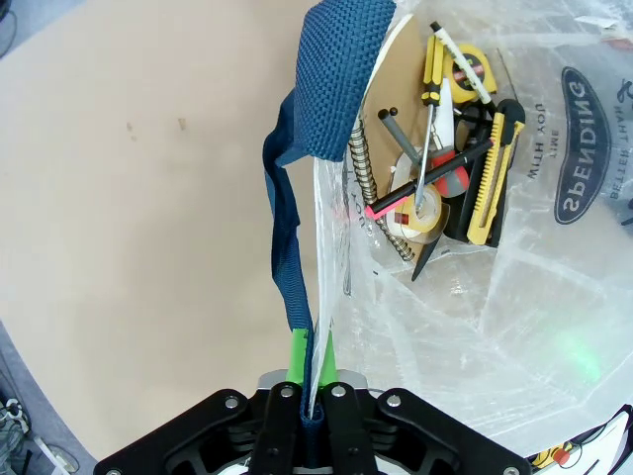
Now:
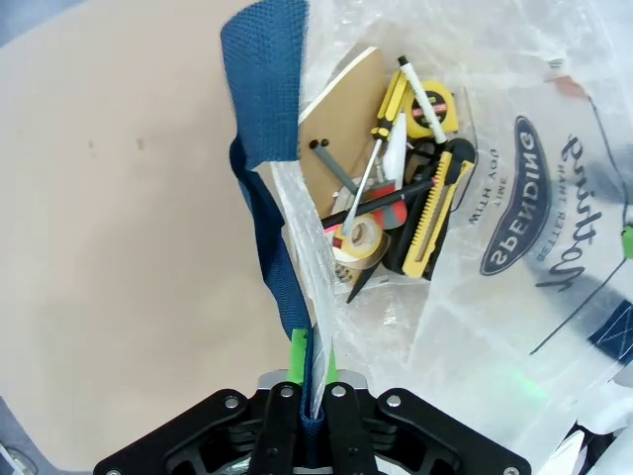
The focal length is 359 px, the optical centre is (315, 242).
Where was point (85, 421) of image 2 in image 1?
[130, 409]
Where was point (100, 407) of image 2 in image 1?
[146, 394]
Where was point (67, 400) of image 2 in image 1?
[111, 388]
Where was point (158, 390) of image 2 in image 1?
[208, 373]
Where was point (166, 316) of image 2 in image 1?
[216, 295]
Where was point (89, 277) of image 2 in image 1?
[134, 259]
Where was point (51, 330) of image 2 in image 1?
[94, 316]
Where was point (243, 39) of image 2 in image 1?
moved
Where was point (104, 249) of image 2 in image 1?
[149, 229]
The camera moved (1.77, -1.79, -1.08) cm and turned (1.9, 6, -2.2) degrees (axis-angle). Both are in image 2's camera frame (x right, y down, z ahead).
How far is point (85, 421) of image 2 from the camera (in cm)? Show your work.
In image 1: (130, 409)
Lens distortion: too large to triangulate
Depth ≈ 37.7 cm
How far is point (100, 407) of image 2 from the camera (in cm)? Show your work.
In image 1: (146, 394)
Lens distortion: too large to triangulate
Depth ≈ 37.7 cm
